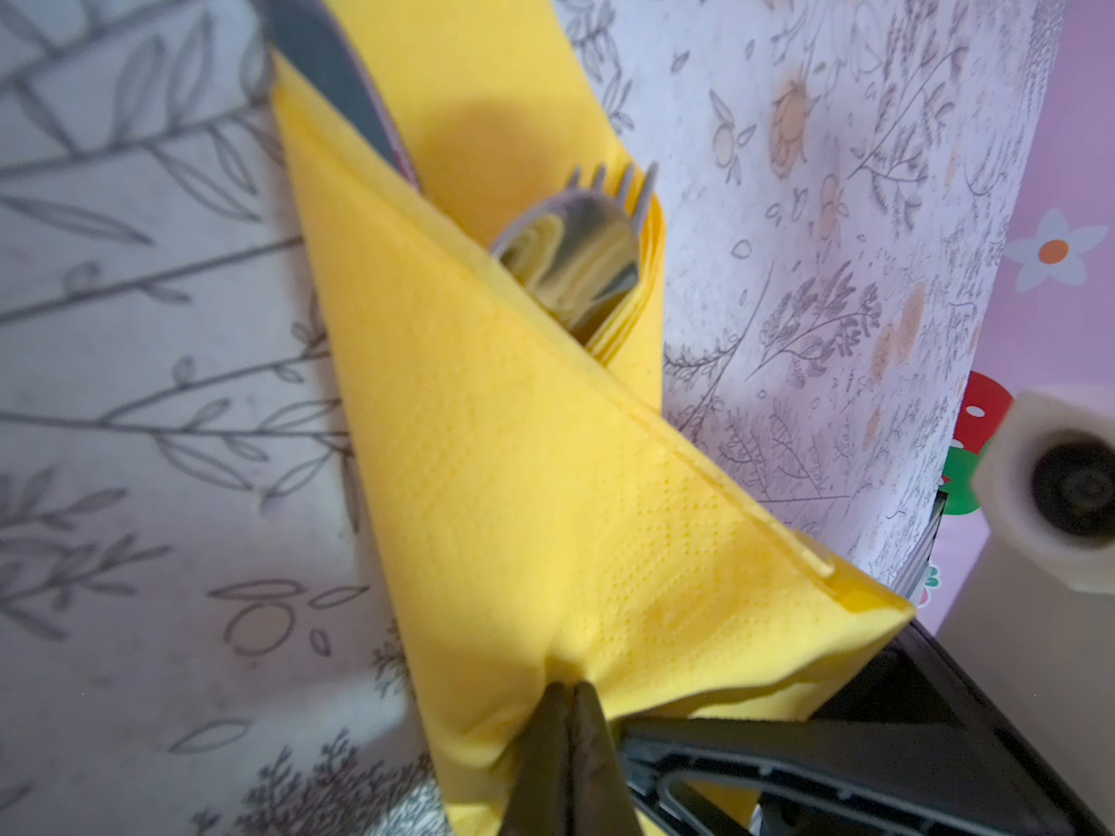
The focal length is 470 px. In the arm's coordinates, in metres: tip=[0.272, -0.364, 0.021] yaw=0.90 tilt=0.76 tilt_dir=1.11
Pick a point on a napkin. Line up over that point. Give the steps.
Napkin: at (580, 555)
Where the gripper would land: (532, 675)
Error right in the image: about -0.002 m
Error up in the image: about 0.036 m
Image right, in the arm's axes = (cos(yaw), sin(yaw)) = (cos(0.90), sin(0.90)) = (0.622, 0.783)
Image up, in the arm's axes = (-sin(yaw), cos(yaw)) = (-0.783, 0.622)
Move = error right * image right + error up * image up = -0.002 * (0.622, 0.783) + 0.036 * (-0.783, 0.622) = (-0.029, 0.021) m
New position = tip + move = (0.272, -0.364) + (-0.029, 0.021) = (0.243, -0.343) m
Distance to move = sqrt((-0.029)^2 + 0.021^2) = 0.036 m
Lined up before the move (within 0.02 m)? 0.036 >= 0.02, so no
